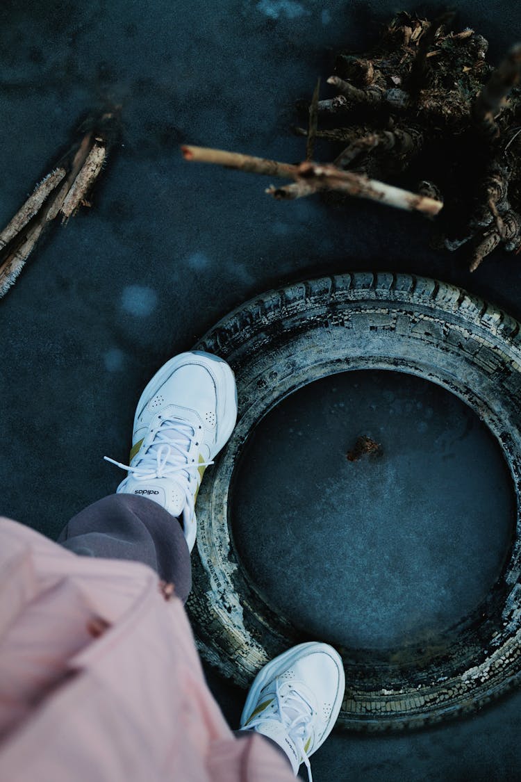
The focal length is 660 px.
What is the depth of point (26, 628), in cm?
48.2
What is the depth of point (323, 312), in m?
0.862
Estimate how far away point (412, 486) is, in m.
0.881
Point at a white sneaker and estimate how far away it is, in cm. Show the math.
Pixel: (180, 433)
Edge pixels: (159, 504), (205, 354)
Size in the image = sqrt((205 - 159)^2 + (504 - 354)^2) = 157 px
Actual size: about 20.0 cm
Depth = focal length * actual size / size in the image = 660 * 20.0 / 157 = 84.1 cm
